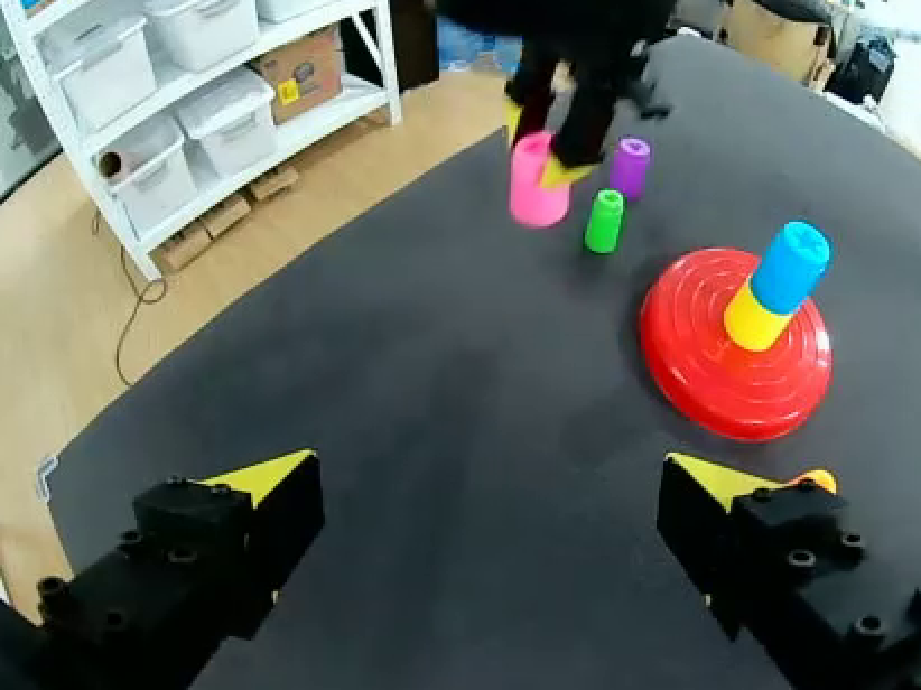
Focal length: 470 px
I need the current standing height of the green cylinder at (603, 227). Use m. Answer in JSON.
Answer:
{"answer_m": 0.052}
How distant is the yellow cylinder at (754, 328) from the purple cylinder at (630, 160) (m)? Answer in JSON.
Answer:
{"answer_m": 0.201}
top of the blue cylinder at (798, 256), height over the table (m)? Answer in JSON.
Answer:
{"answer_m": 0.125}
